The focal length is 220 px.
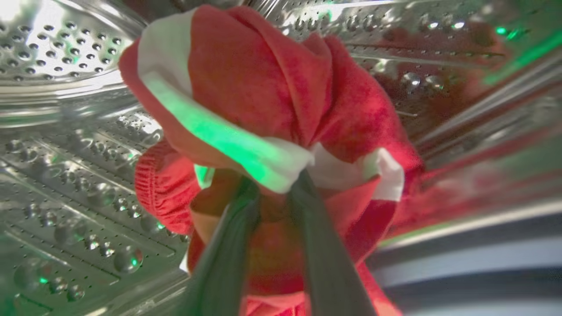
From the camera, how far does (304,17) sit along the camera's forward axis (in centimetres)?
26.9

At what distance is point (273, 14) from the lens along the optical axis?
0.281 metres

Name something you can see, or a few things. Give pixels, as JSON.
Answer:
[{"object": "washing machine", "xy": [66, 132]}, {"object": "clothes", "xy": [271, 96]}]
